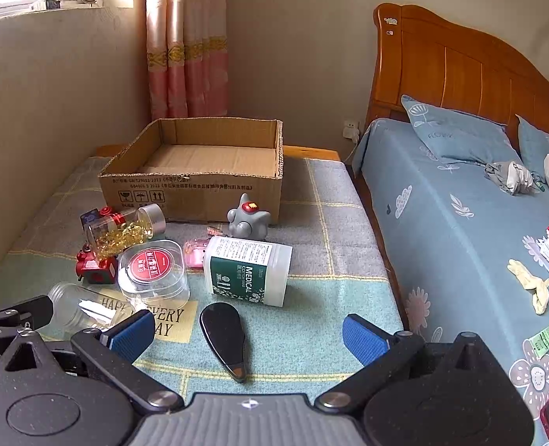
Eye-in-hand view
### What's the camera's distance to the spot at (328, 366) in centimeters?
25.1

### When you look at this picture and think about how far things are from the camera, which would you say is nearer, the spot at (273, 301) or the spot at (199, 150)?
spot at (273, 301)

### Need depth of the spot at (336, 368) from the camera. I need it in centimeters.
24.9

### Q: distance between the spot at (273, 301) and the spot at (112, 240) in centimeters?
19.0

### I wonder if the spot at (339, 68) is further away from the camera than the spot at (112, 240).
yes

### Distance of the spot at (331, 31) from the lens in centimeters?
119.9

